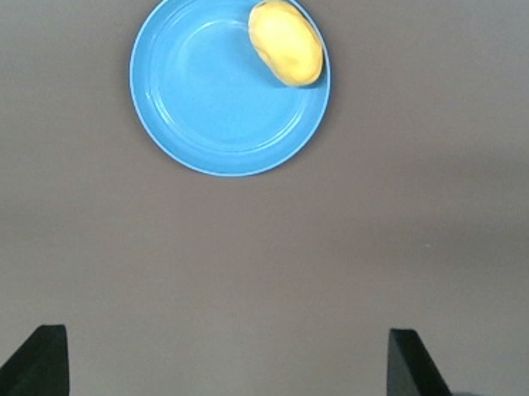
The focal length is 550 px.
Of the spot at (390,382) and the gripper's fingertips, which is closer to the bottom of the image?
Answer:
the spot at (390,382)
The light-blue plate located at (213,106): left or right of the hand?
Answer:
left
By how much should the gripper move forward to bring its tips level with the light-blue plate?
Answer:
approx. 16.2 in
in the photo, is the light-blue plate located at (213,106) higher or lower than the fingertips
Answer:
higher
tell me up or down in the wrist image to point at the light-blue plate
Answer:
up
